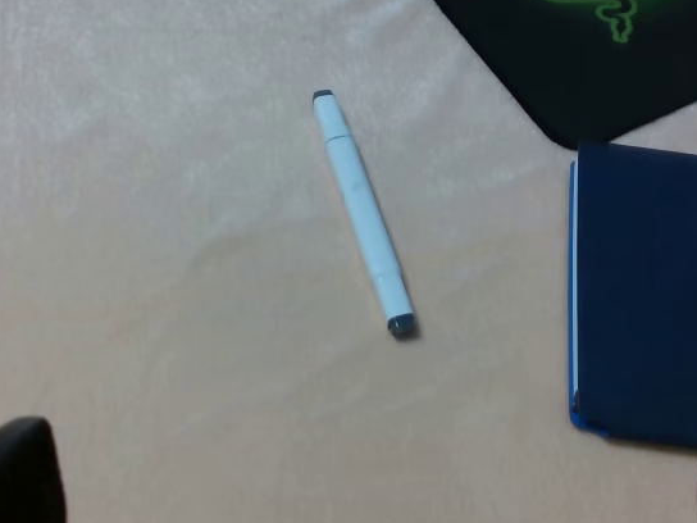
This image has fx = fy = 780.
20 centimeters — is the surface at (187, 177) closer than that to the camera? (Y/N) N
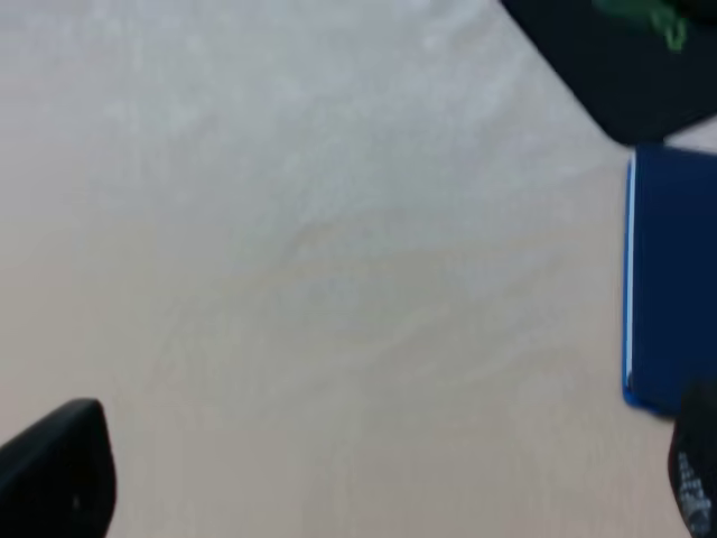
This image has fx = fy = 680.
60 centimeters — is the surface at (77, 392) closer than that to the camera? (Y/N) Y
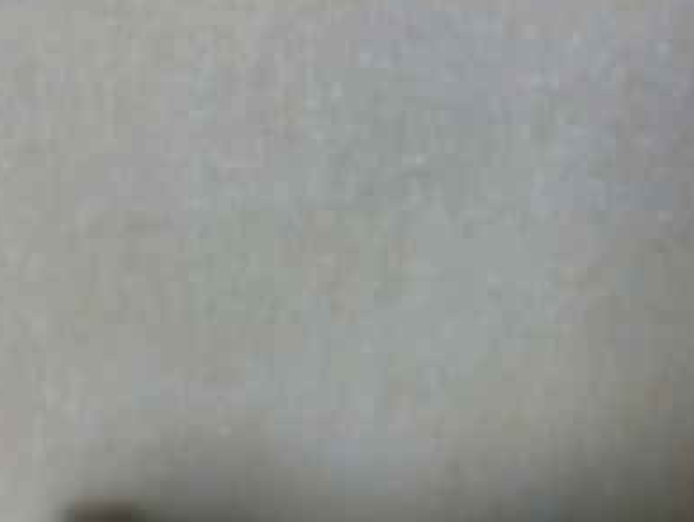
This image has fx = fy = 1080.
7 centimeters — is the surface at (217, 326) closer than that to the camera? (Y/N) N
